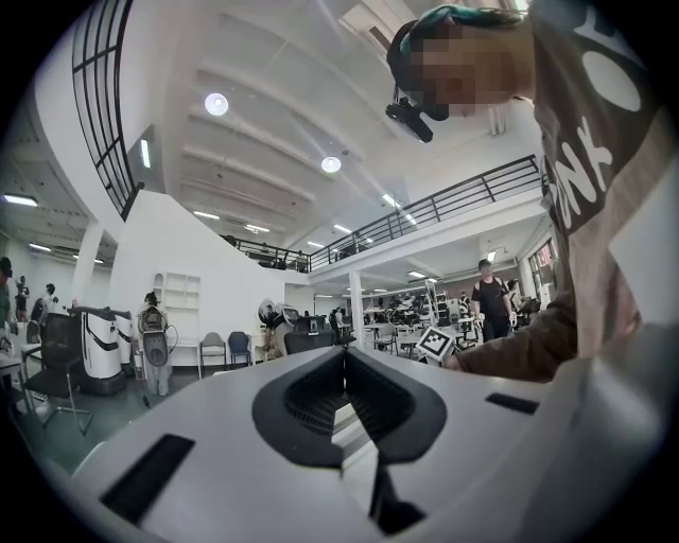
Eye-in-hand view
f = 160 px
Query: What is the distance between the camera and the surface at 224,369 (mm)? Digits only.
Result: 2382
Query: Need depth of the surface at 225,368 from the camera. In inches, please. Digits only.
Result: 94.8
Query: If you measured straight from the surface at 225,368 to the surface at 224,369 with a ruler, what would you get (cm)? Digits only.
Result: 3.0
